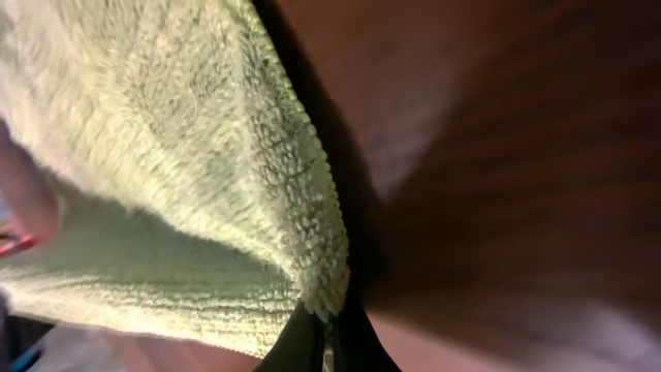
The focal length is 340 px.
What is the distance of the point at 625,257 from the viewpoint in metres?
0.05

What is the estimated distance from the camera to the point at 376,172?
0.226 ft

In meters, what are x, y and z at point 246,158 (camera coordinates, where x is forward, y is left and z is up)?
(0.090, 0.022, 0.007)

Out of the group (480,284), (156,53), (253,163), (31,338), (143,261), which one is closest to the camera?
(480,284)

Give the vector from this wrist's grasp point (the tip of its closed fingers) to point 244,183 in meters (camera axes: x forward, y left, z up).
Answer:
(0.003, 0.024, 0.035)

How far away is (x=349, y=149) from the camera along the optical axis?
0.07 m

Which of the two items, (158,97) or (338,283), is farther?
(158,97)

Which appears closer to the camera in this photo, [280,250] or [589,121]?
[589,121]

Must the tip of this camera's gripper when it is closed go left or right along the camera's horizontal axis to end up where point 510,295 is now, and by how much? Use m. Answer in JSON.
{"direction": "right", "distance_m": 0.035}

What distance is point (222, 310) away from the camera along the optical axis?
0.401ft

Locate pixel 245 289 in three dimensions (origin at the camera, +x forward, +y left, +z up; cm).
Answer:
(11.7, 2.9, -3.7)

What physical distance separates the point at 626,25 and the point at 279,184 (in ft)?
0.22

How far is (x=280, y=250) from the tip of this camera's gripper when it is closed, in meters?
0.02

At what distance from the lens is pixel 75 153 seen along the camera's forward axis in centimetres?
18.4

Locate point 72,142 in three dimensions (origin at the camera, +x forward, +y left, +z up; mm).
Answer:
(180, 138, 23)

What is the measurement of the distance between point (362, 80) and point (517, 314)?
2.10 inches

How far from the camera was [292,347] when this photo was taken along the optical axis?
0.06 meters

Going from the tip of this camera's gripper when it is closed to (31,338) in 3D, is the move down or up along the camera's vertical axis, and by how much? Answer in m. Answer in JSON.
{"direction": "down", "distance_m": 0.088}

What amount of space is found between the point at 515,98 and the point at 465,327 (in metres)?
0.05

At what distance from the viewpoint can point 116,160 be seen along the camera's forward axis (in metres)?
0.16

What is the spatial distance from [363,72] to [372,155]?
1.6 cm

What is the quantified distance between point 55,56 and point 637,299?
213 millimetres

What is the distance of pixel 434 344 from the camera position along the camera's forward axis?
8.3 centimetres

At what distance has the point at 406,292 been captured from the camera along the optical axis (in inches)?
3.17

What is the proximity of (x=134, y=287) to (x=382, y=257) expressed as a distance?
139 mm

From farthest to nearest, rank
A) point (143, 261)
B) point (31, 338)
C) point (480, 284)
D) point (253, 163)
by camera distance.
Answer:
point (31, 338)
point (143, 261)
point (253, 163)
point (480, 284)

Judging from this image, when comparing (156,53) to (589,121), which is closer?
(589,121)
